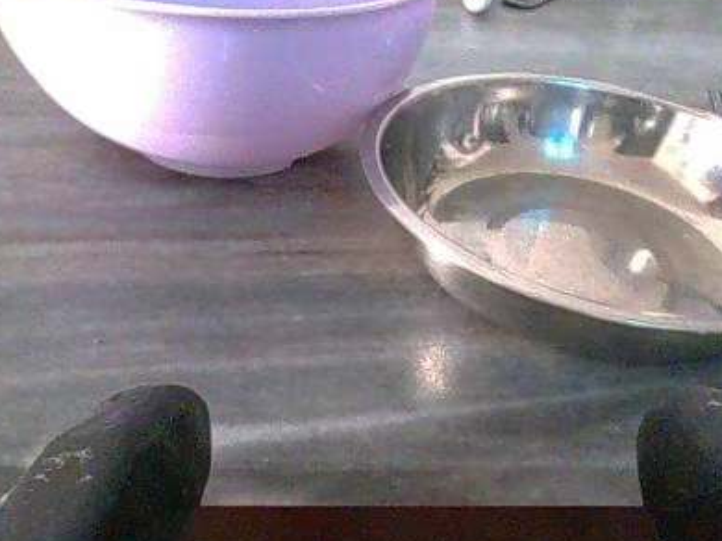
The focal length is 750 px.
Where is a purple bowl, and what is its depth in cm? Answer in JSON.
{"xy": [221, 58], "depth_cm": 18.1}
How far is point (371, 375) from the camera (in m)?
0.181
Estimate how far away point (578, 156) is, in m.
0.255
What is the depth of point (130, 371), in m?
0.173
